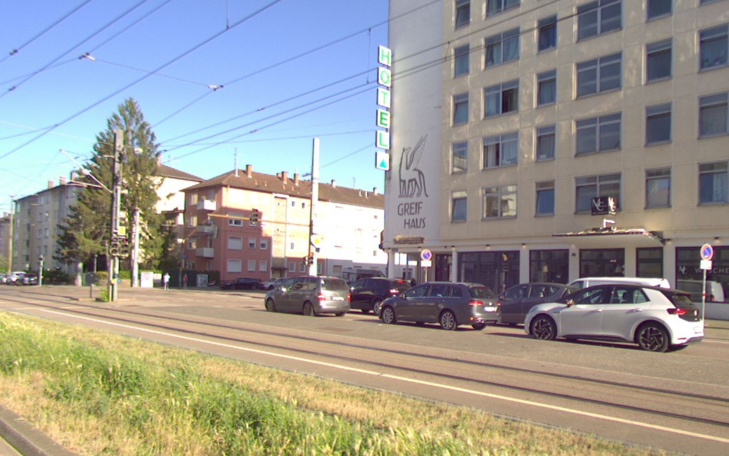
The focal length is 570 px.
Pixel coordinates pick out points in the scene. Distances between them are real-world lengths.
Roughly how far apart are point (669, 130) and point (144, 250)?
6142 centimetres

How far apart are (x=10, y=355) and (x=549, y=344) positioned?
360 inches

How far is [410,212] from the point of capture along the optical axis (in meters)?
36.1

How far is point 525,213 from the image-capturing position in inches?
1154

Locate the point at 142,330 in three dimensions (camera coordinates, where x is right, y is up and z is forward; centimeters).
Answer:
(-520, -236, 1389)

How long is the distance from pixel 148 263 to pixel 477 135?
151 ft

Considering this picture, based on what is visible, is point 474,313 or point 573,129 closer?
point 474,313

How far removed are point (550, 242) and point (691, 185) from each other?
24.2ft

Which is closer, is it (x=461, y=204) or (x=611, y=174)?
(x=611, y=174)

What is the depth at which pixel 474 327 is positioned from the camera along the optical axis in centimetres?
1653

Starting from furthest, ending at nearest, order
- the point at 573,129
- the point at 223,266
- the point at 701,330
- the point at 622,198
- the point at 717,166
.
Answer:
the point at 223,266 → the point at 573,129 → the point at 622,198 → the point at 717,166 → the point at 701,330

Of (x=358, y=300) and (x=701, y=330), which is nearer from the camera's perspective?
(x=701, y=330)

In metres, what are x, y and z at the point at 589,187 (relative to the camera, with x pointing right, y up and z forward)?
(11.19, 1.97, 27.46)

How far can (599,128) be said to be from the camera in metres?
26.7

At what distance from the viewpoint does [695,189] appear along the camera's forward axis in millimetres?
23071

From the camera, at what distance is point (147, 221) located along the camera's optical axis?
214 feet

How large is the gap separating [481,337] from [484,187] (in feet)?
65.9

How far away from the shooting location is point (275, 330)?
14.2 meters

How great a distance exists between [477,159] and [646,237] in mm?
10515

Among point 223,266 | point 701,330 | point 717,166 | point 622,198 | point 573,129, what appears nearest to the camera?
point 701,330

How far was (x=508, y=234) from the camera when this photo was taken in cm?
3040

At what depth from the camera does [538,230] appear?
28.7 metres

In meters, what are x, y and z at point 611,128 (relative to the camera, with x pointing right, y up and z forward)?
(12.03, 4.68, 26.88)
